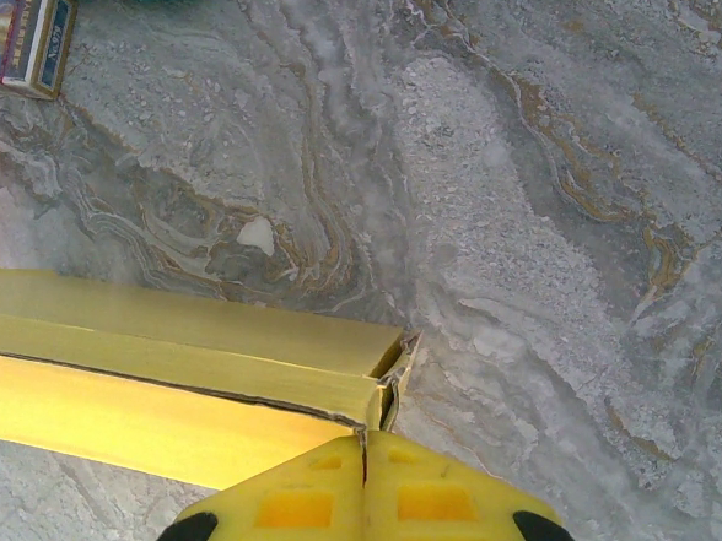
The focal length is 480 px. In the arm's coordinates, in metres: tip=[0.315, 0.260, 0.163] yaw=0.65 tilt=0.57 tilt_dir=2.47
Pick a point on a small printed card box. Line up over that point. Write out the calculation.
Small printed card box: at (20, 39)
Spot straight below the gripper: (410, 381)
Gap right in the picture ≈ -0.204 m
Gap up in the picture ≈ 0.189 m
Picture right, in the arm's axes = (cos(yaw), sin(yaw)) = (cos(0.65), sin(0.65)) = (0.796, 0.605)
Picture up, in the arm's axes = (-sin(yaw), cos(yaw)) = (-0.605, 0.796)
Move = gap right × picture right + gap up × picture up = -0.204 × (0.796, 0.605) + 0.189 × (-0.605, 0.796) = (-0.277, 0.027) m
Target = tip + move = (0.315, 0.260) + (-0.277, 0.027) = (0.038, 0.287) m
Distance to move = √((-0.277)² + 0.027²) = 0.278 m
Already lined up (within 0.02 m)? 0.278 ≥ 0.02, so no
